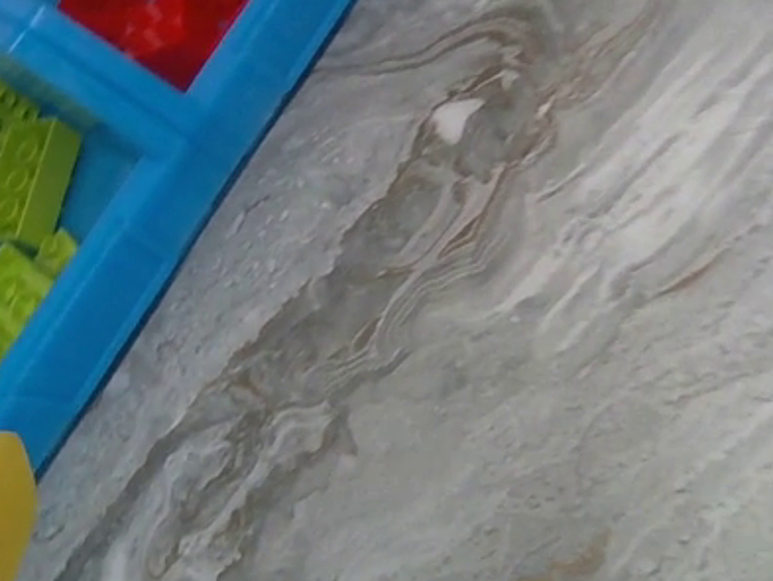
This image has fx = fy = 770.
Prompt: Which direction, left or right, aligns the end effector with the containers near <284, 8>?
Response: Left.

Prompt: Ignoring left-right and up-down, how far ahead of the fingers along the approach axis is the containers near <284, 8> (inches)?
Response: 9.6 inches.

